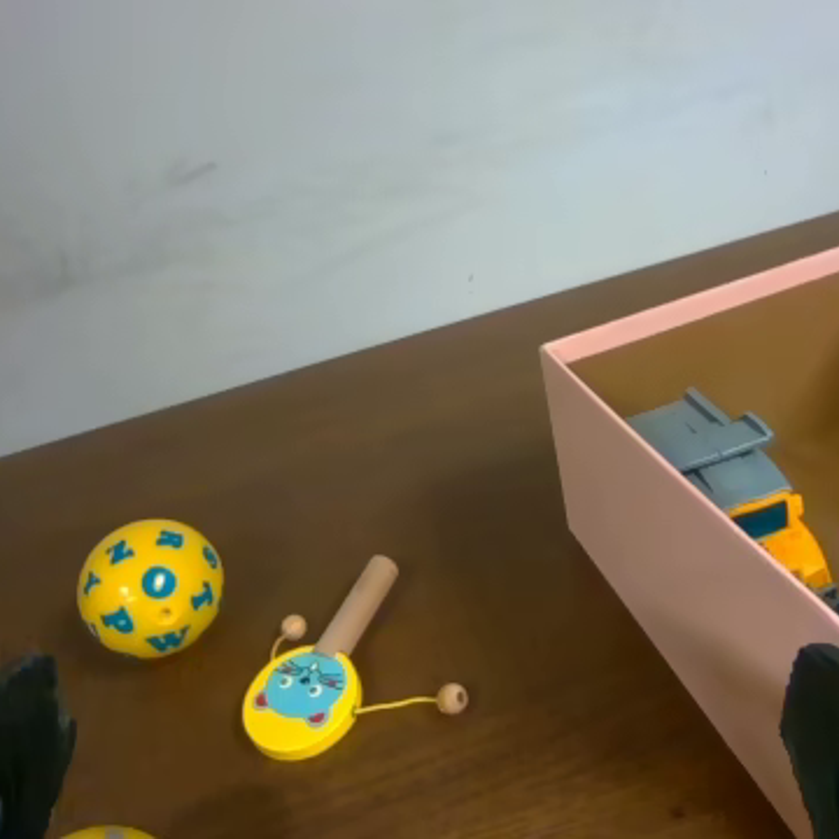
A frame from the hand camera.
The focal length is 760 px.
For the wooden handle to end up at the one-eyed yellow ball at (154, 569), does it shift right or left?
Answer:
left
If the gripper fingers can only open to 0.1 metres, is the one-eyed yellow ball narrow enough to fit between them? (yes/no)
Answer:
yes
